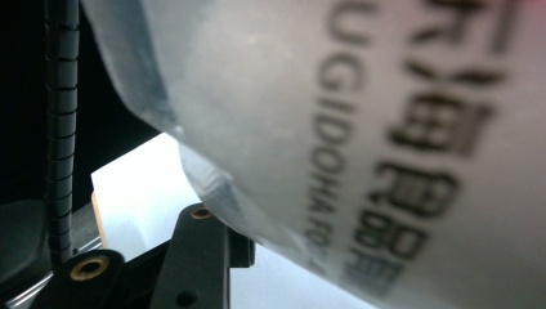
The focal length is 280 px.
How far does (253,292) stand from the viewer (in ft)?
0.699

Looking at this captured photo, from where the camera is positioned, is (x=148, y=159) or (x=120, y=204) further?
(x=148, y=159)

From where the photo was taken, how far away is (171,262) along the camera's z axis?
0.069m

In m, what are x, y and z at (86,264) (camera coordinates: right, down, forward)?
(-0.046, 0.027, 0.069)

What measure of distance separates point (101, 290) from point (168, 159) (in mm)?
308

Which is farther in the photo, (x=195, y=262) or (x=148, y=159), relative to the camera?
(x=148, y=159)

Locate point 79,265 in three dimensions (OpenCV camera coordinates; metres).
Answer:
(-0.047, 0.027, 0.067)

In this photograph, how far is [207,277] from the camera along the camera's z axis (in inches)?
2.57

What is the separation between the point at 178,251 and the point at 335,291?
162 millimetres

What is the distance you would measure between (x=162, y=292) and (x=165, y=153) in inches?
12.77

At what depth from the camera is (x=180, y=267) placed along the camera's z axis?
0.067 meters

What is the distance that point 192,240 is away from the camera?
7.6 cm

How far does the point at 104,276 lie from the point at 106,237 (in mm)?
269

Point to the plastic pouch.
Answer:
(361, 129)

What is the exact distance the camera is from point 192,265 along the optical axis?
68 mm

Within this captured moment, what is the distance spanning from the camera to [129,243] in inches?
10.84

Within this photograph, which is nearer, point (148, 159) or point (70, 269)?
point (70, 269)

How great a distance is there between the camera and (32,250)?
0.198m
